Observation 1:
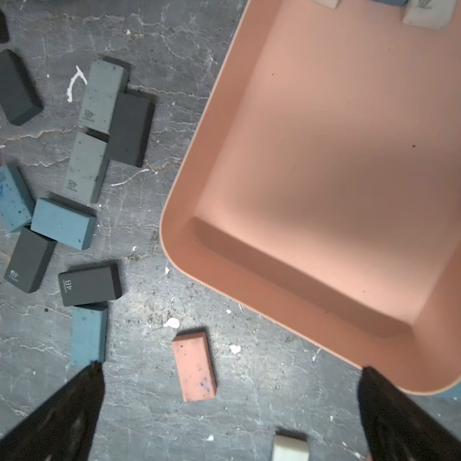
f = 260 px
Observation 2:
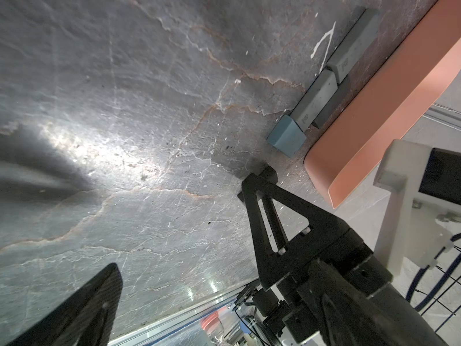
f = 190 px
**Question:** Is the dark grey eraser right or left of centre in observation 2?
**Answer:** right

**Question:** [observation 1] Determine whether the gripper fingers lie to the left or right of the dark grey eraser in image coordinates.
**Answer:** right

